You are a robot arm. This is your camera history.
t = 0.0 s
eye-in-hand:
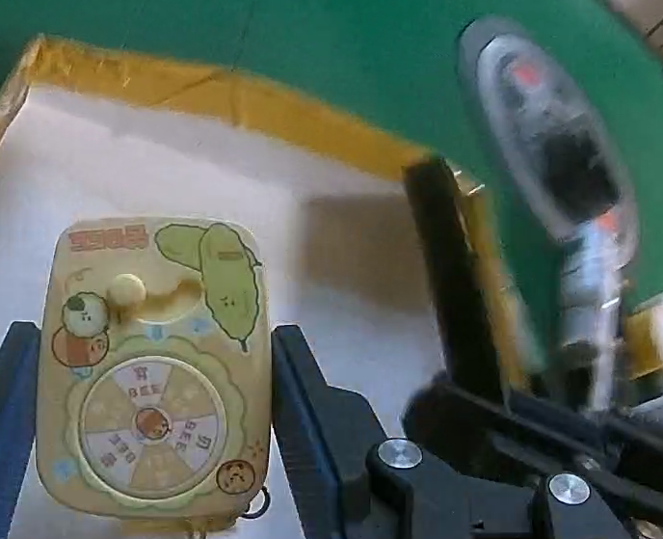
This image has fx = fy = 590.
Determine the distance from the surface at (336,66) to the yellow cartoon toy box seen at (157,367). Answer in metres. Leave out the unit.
0.224
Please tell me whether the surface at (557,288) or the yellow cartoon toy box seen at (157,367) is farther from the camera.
surface at (557,288)
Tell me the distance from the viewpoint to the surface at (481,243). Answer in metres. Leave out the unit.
0.234
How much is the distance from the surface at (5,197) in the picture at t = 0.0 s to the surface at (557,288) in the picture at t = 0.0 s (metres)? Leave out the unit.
0.292
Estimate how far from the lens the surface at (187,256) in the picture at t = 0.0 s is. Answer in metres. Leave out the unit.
0.109
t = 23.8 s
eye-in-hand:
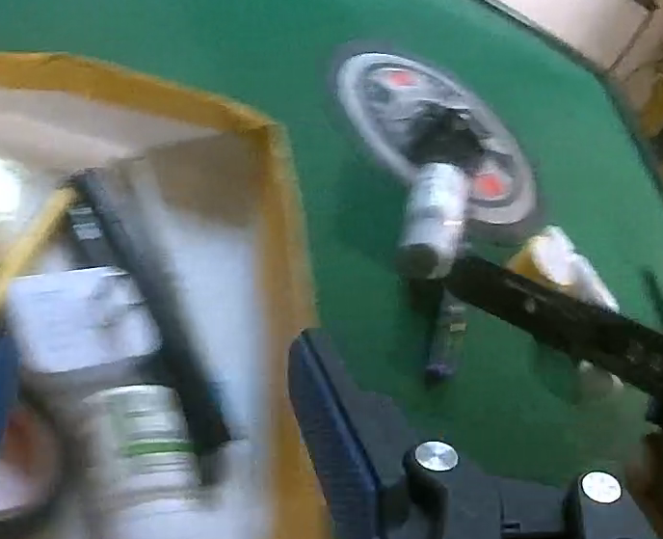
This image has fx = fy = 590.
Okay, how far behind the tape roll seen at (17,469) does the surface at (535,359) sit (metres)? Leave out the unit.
0.205
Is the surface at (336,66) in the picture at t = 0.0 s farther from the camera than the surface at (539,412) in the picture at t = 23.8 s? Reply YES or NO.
NO.
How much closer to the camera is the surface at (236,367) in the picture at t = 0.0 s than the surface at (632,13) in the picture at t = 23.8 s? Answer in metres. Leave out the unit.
1.386
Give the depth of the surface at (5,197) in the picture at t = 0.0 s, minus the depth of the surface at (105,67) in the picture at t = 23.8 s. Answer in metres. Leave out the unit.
-0.107
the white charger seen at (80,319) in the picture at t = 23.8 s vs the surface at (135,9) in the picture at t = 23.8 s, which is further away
surface at (135,9) in the picture at t = 23.8 s
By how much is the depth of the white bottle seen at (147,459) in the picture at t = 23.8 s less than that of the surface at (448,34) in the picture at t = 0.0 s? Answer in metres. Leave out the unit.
0.201
